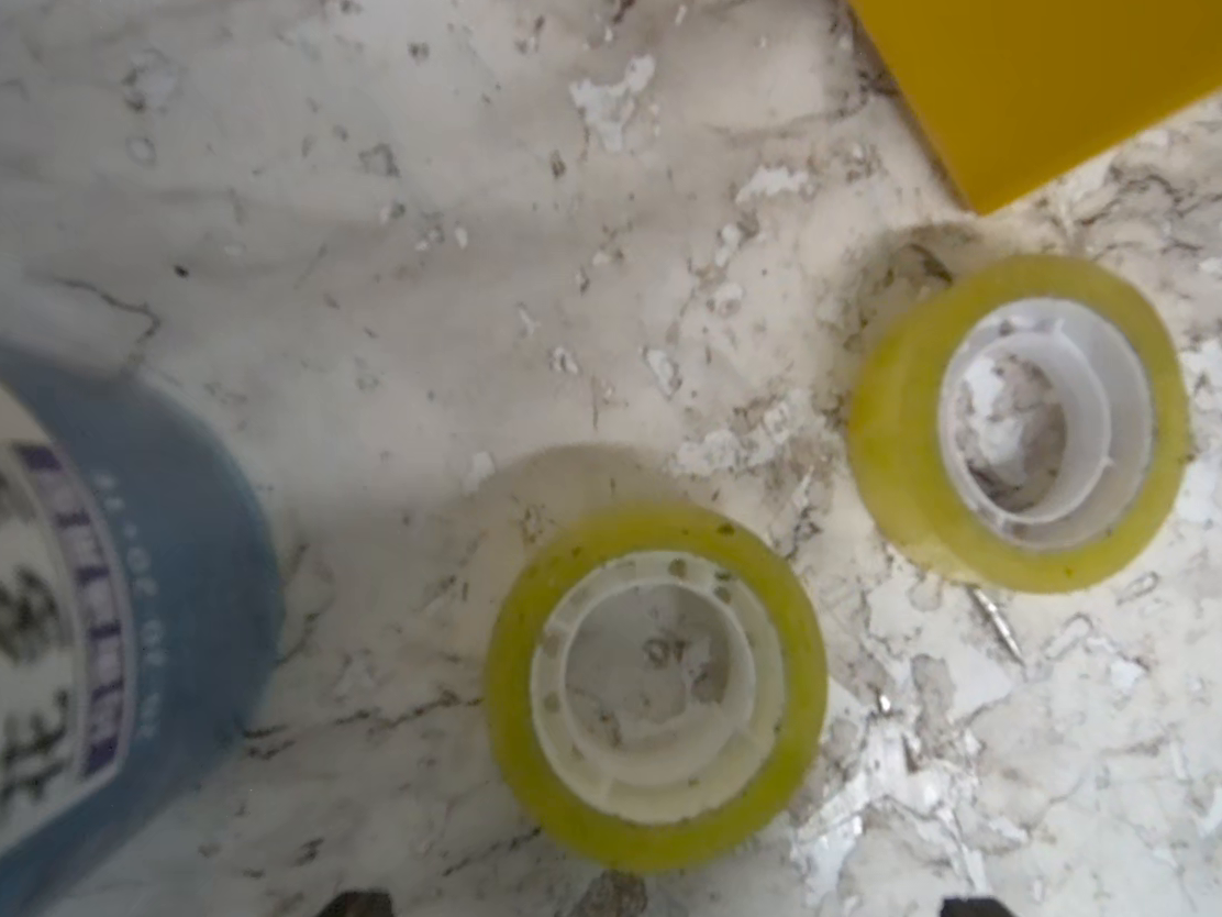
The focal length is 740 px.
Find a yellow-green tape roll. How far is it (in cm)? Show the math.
Location: (656, 794)
Endpoints: (636, 508), (676, 867)
Apparent size = √((676 - 636)² + (867 - 508)²) = 361 px
True size ≈ 4.8 cm
Distance = focal length · true size / apparent size = 740 · 4.8 / 361 = 9.8 cm
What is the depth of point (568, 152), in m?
0.117
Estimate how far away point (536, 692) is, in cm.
10.1
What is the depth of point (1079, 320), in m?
0.115
